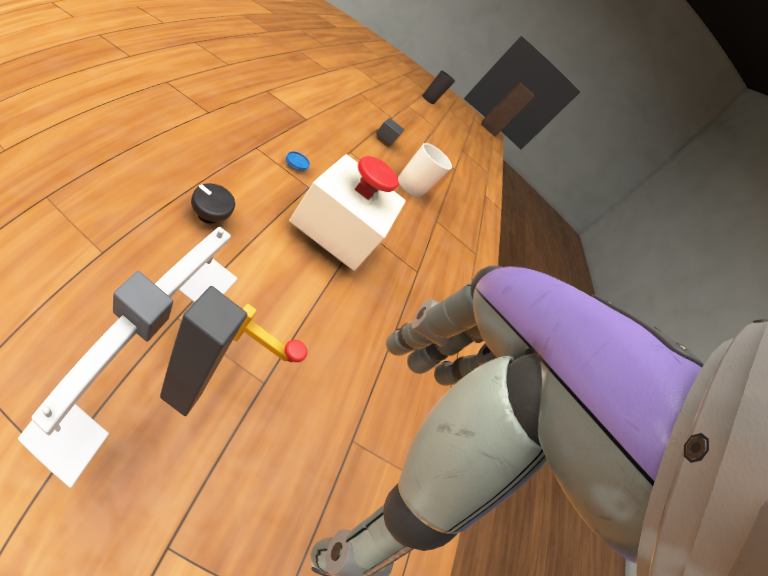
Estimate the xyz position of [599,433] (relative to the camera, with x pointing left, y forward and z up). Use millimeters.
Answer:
(-36, 54, -24)

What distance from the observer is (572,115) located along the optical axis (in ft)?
13.29

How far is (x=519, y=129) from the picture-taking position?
215.5cm

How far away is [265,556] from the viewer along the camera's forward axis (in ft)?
0.96

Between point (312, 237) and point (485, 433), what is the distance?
49.5 cm

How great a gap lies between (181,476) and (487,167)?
51.69 inches

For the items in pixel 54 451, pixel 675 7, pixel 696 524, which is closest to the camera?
pixel 696 524

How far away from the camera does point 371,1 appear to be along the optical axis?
12.679ft

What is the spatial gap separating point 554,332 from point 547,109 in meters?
2.42

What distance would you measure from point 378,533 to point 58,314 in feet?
1.26

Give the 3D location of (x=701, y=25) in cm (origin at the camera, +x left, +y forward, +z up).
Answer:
(-376.3, 273.8, 311.1)

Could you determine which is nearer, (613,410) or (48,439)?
(613,410)

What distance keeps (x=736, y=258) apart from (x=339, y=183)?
353.7 centimetres

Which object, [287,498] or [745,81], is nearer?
[287,498]

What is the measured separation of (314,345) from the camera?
0.47 m

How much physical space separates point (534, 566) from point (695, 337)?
222.9 cm

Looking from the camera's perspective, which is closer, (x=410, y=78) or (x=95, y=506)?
(x=95, y=506)

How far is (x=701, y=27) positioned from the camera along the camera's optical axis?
275.3cm

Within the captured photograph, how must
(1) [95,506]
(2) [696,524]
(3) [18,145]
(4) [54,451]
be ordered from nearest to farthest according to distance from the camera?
(2) [696,524] → (4) [54,451] → (1) [95,506] → (3) [18,145]

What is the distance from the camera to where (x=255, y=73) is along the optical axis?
0.78 meters

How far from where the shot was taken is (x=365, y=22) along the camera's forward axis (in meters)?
4.05

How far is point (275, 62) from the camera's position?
0.86 m

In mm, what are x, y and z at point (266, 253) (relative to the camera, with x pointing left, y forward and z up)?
(159, 509, 47)
